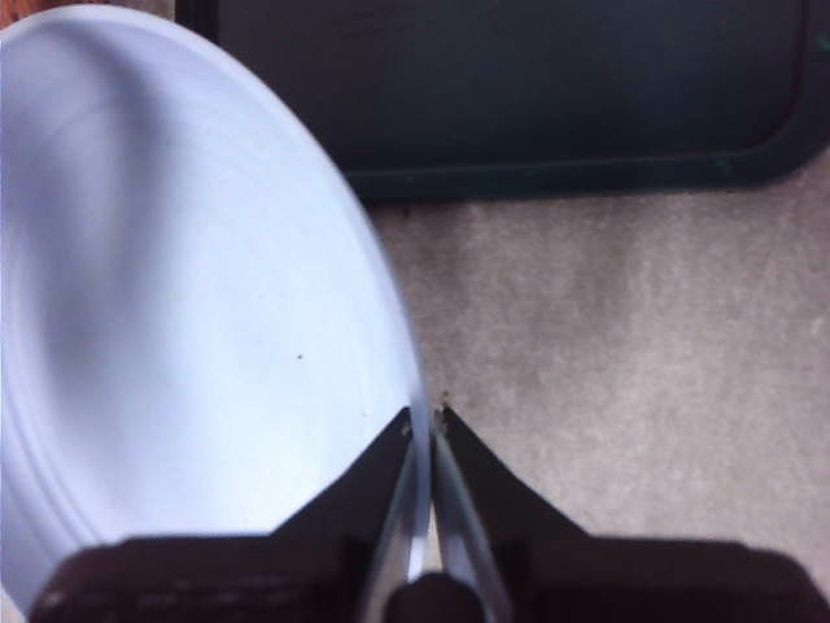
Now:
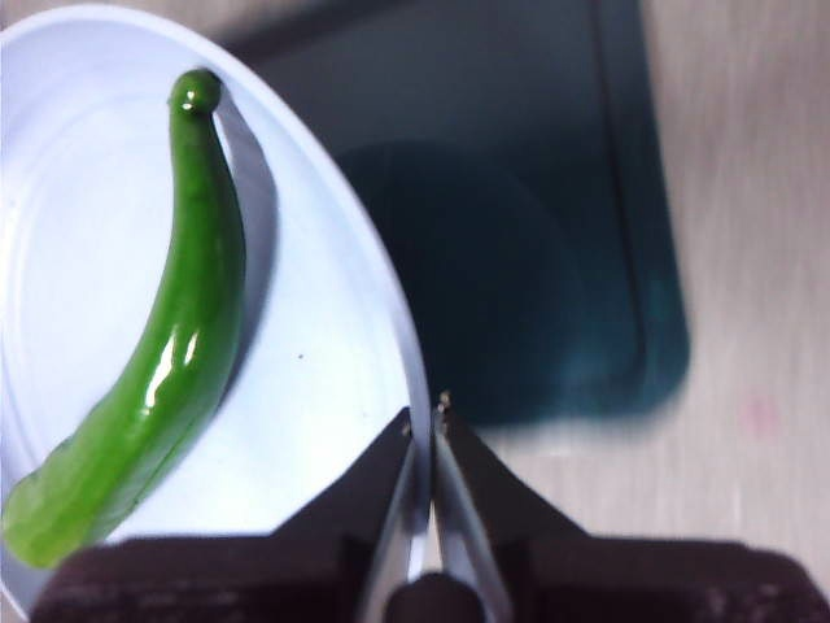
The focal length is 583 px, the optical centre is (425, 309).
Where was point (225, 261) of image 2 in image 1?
out of view
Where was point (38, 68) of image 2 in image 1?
out of view
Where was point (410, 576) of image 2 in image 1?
moved
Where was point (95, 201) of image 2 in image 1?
out of view
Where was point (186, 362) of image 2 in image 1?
out of view
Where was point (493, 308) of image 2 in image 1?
[633, 61]
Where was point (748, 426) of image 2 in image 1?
out of view
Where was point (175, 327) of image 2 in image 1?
out of view
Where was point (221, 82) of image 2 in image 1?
out of view
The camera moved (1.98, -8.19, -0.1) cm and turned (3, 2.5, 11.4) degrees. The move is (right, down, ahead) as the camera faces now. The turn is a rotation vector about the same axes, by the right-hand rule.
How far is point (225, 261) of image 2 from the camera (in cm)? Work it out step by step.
Match in image 1: out of view, so can't triangulate
Depth ~ 14.5 cm
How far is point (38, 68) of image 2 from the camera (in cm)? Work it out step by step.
Match in image 1: out of view, so can't triangulate
Depth ~ 15.2 cm
